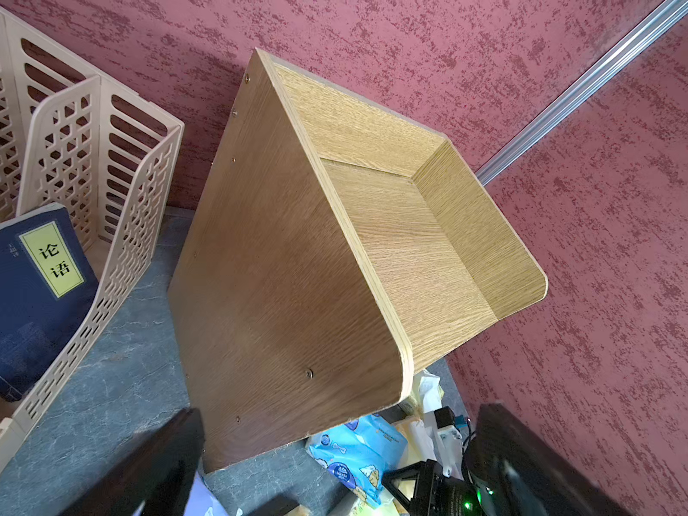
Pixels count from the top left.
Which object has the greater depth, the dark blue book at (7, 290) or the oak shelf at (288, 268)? the dark blue book
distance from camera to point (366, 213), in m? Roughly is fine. 0.35m
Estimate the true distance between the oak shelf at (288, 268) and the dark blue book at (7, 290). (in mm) 304mm
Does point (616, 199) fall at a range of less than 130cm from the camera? yes
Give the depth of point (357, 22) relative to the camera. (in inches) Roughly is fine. 17in
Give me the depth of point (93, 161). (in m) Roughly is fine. 0.35m
